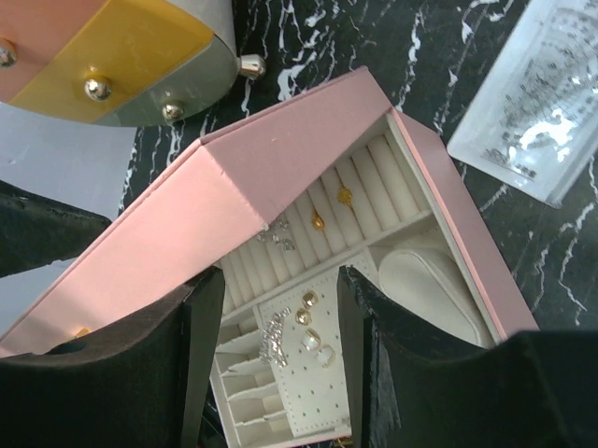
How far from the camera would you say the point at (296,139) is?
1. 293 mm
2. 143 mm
2
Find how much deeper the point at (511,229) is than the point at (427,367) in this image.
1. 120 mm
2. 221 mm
2
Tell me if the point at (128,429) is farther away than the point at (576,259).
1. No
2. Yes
1
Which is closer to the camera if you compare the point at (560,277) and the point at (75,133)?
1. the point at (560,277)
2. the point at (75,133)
1
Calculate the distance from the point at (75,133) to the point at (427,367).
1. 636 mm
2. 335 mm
1
